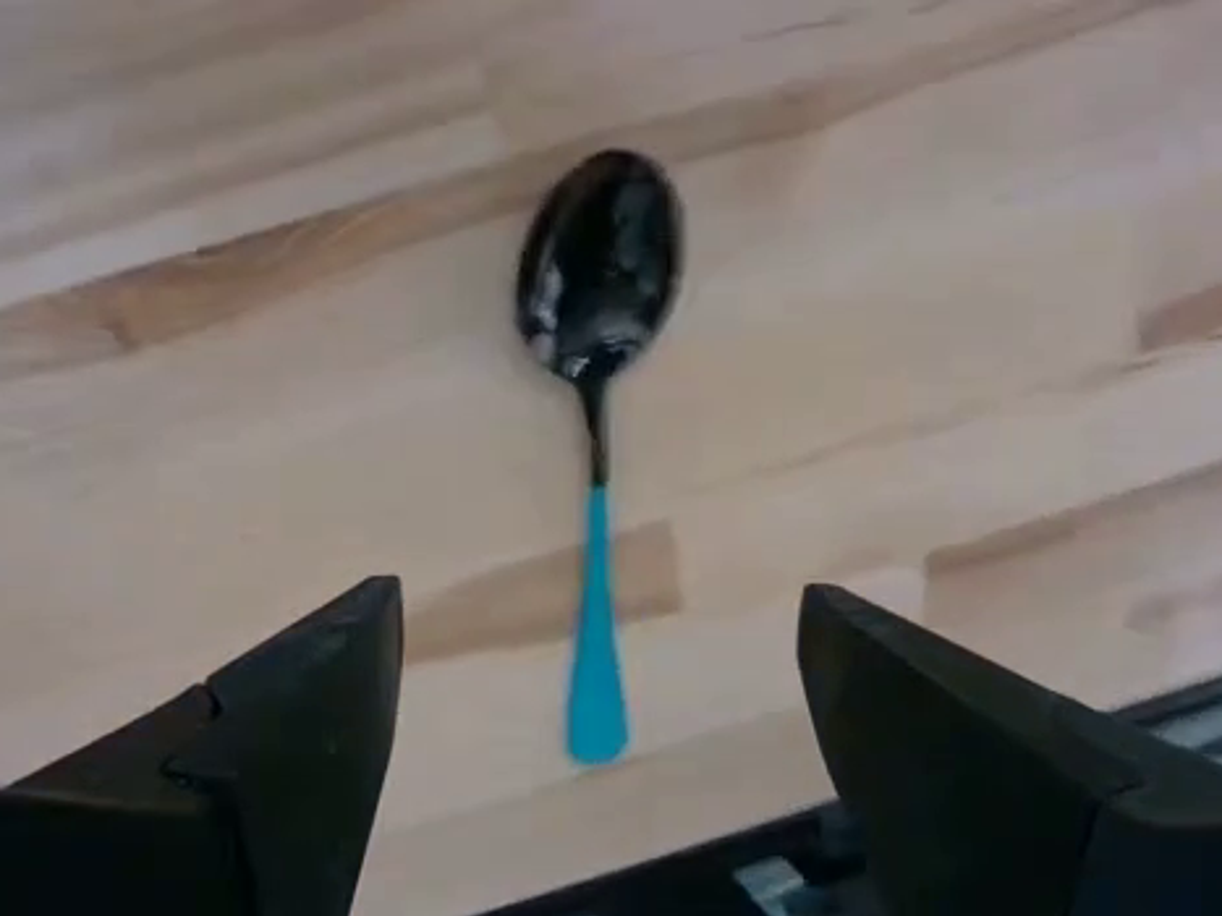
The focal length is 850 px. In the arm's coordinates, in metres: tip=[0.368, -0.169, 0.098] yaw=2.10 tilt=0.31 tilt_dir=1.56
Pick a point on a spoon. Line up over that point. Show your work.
Spoon: at (603, 244)
Where the gripper would land: (474, 374)
Gap right in the image ≈ 0.022 m
Gap up in the image ≈ 0.030 m
Image right, in the arm's axes = (cos(yaw), sin(yaw)) = (cos(2.10), sin(2.10)) = (-0.505, 0.863)
Image up, in the arm's axes = (-sin(yaw), cos(yaw)) = (-0.863, -0.505)
Move = gap right × image right + gap up × image up = 0.022 × (-0.505, 0.863) + 0.030 × (-0.863, -0.505) = (-0.037, 0.004) m
Target = tip + move = (0.368, -0.169) + (-0.037, 0.004) = (0.331, -0.165) m
Distance to move = √((-0.037)² + 0.004²) = 0.037 m
Lined up already (within 0.02 m)? 0.037 ≥ 0.02, so no
